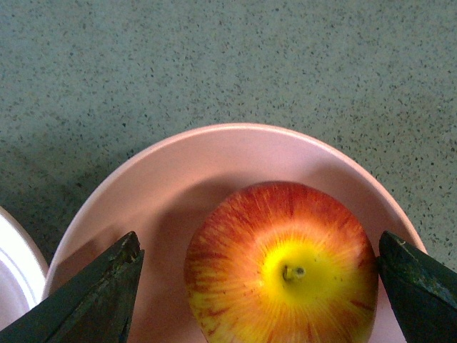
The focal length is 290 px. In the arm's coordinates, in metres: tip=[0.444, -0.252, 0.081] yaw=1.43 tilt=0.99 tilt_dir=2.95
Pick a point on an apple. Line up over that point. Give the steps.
Apple: at (282, 271)
Going straight down, the gripper lands at: (253, 235)
Offset right in the picture ~ 0.007 m
Offset up in the picture ~ -0.013 m
Picture right, in the arm's axes = (cos(yaw), sin(yaw)) = (cos(1.43), sin(1.43)) = (0.140, 0.990)
Picture up, in the arm's axes = (-sin(yaw), cos(yaw)) = (-0.990, 0.140)
Move = offset right * picture right + offset up * picture up = 0.007 * (0.140, 0.990) + (-0.013) * (-0.990, 0.140) = (0.014, 0.005) m
Goal = tip + move = (0.444, -0.252) + (0.014, 0.005) = (0.458, -0.247) m
Length of the move = sqrt(0.014**2 + 0.005**2) = 0.015 m
Already lined up (within 0.02 m)? 0.015 < 0.02, so yes
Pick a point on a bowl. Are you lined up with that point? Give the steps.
Bowl: at (215, 164)
Going straight down, the gripper lands at: (253, 235)
Offset right in the picture ~ -0.014 m
Offset up in the picture ~ 0.035 m
Picture right, in the arm's axes = (cos(yaw), sin(yaw)) = (cos(1.43), sin(1.43)) = (0.140, 0.990)
Picture up, in the arm's axes = (-sin(yaw), cos(yaw)) = (-0.990, 0.140)
Move = offset right * picture right + offset up * picture up = -0.014 * (0.140, 0.990) + 0.035 * (-0.990, 0.140) = (-0.037, -0.009) m
Goal = tip + move = (0.444, -0.252) + (-0.037, -0.009) = (0.407, -0.261) m
Length of the move = sqrt((-0.037)**2 + (-0.009)**2) = 0.038 m
Lined up (within 0.02 m)? 0.038 >= 0.02, so no
